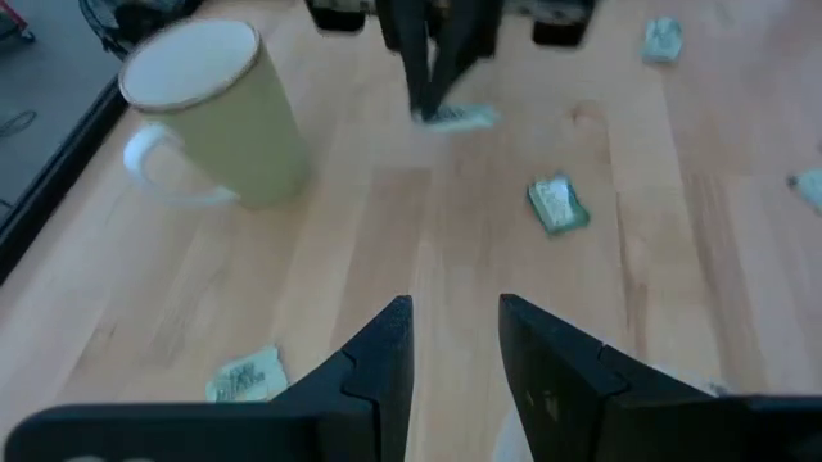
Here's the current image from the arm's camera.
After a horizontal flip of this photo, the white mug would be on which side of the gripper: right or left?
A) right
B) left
A) right
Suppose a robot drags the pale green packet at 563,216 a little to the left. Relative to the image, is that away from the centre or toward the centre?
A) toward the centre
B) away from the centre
A) toward the centre
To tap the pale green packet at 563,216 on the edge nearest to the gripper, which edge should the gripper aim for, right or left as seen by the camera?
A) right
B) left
B) left
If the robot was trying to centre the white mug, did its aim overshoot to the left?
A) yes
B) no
B) no
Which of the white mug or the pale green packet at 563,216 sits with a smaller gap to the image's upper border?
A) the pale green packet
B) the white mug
B) the white mug
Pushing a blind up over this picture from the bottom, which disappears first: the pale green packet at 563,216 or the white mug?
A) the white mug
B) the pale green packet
B) the pale green packet
